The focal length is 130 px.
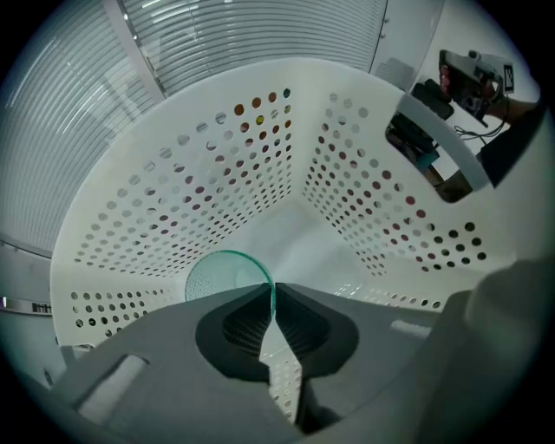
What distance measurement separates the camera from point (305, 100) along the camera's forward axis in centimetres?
10.2
